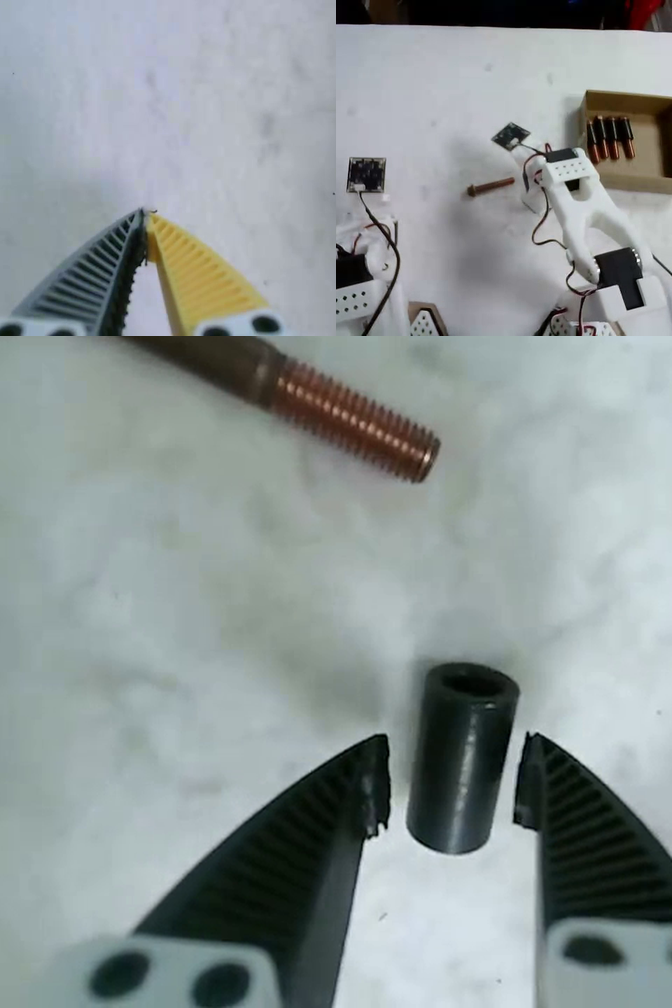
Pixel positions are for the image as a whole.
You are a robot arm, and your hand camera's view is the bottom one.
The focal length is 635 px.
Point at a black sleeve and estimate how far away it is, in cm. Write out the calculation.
Location: (461, 758)
Endpoints: (440, 851), (476, 664)
Apparent size = sqrt((476 - 440)^2 + (851 - 664)^2) = 190 px
Real size ≈ 3.9 cm
Depth = focal length * real size / apparent size = 635 * 3.9 / 190 = 13.0 cm
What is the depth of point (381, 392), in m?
0.109
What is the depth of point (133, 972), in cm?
7.4
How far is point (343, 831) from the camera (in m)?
0.109
